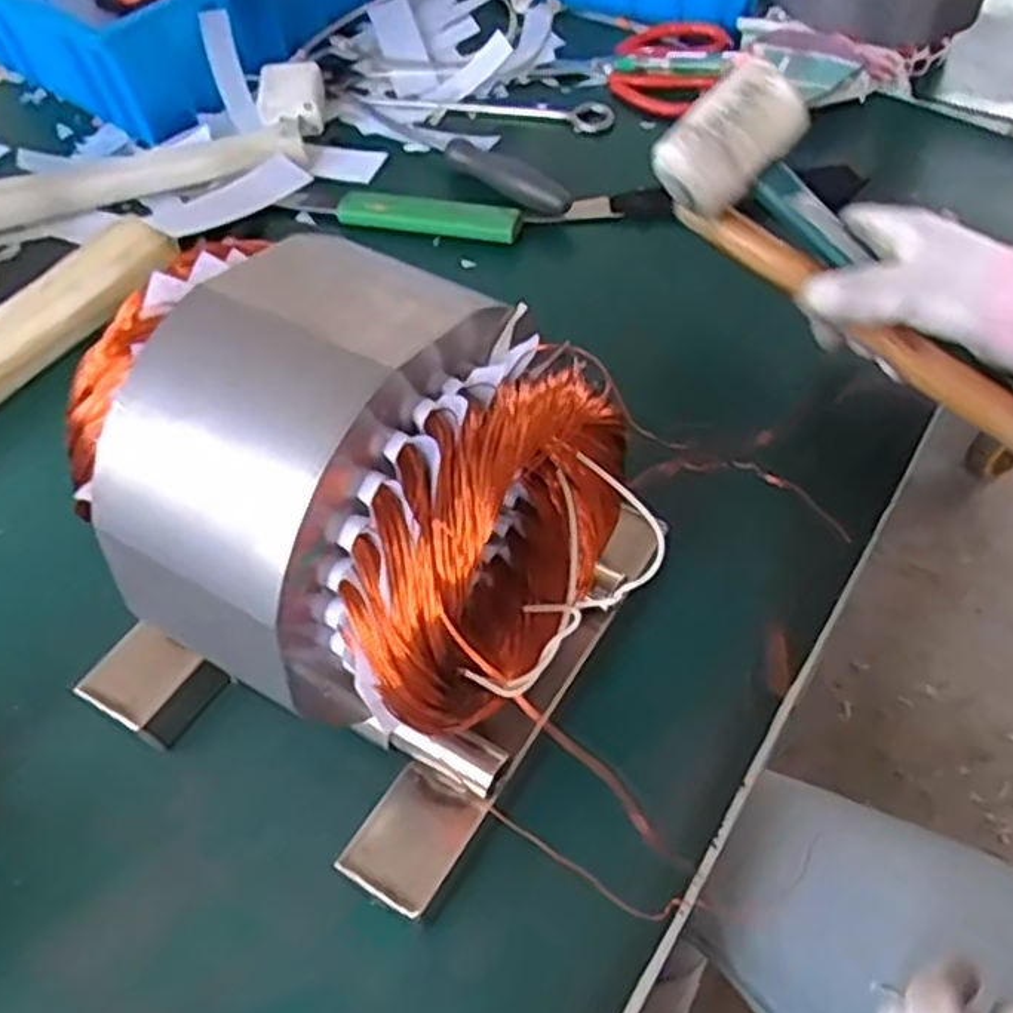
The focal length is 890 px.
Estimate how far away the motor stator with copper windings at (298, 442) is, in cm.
31.0
